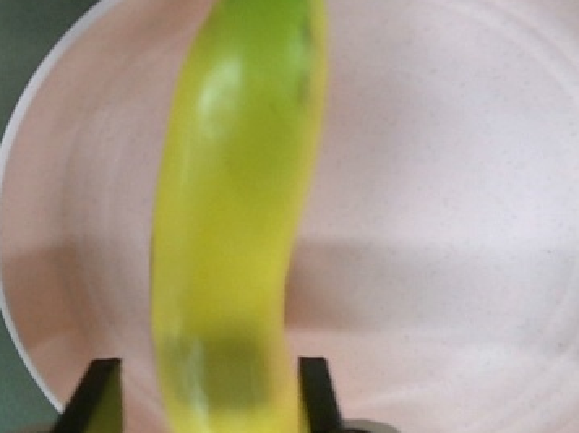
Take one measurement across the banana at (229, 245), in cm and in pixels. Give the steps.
Actual size ≈ 3.6 cm
Opposite edges: (151, 242), (292, 248)
Apparent size = √((292 - 151)² + (248 - 242)²) = 141 px
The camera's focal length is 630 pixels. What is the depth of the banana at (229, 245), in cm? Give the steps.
Distance from the camera = focal length × actual size / apparent size = 630 × 3.6 / 141 = 16.1 cm
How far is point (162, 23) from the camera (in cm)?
16.8
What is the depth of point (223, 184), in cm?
14.7
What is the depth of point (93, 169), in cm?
18.7
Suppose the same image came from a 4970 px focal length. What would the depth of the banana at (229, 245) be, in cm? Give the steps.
Distance from the camera = focal length × actual size / apparent size = 4970 × 3.6 / 141 = 126.9 cm
